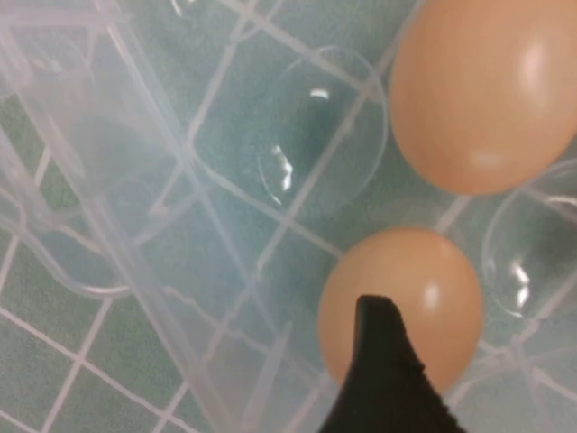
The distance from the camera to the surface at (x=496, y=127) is 11.1 centimeters.
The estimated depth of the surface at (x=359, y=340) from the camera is 9.2 centimeters.
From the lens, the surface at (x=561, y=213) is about 15.5 centimeters away.
